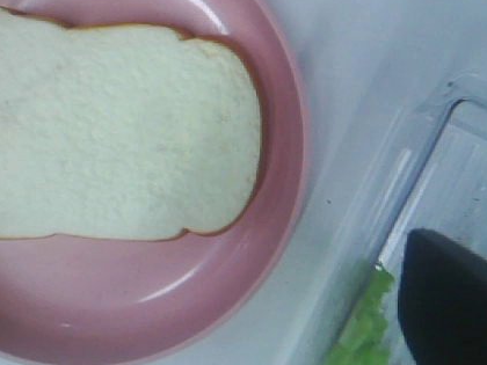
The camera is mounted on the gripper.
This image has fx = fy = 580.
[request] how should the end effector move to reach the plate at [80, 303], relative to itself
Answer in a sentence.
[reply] Using the gripper's own axes, the move from the fingertips to the plate is 4.9 cm left, 11.1 cm down and 14.0 cm forward.
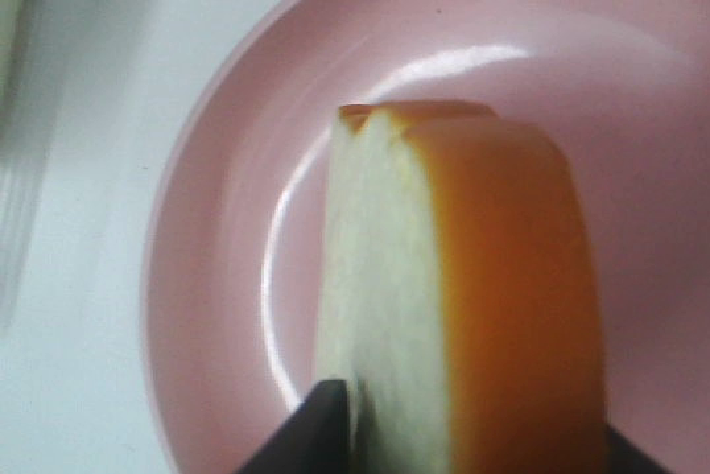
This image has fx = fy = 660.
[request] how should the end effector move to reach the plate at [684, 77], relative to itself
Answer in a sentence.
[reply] Using the gripper's own axes, the move from the fingertips to the plate is 6.5 cm right, 5.4 cm up and 6.5 cm forward.
